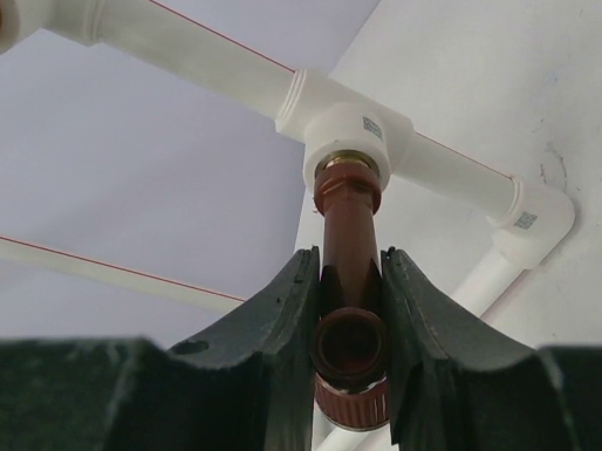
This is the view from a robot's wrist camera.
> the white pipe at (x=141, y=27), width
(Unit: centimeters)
I'd estimate 2.3cm.
